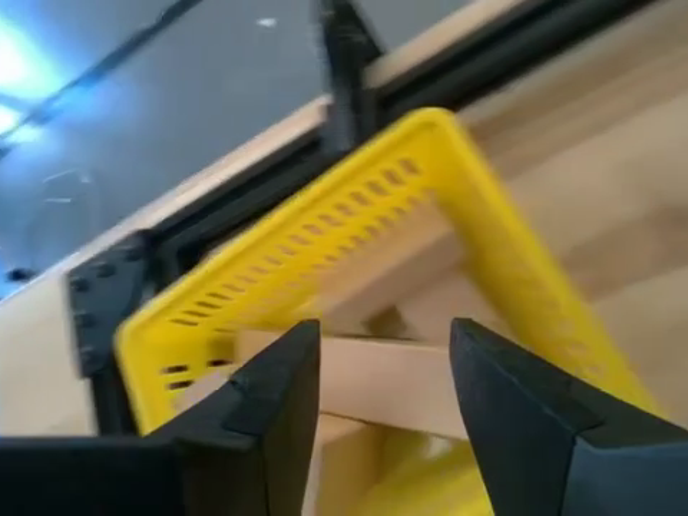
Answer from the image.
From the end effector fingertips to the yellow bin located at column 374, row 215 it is 3.1 in.
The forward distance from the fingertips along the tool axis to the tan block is 1.4 in.
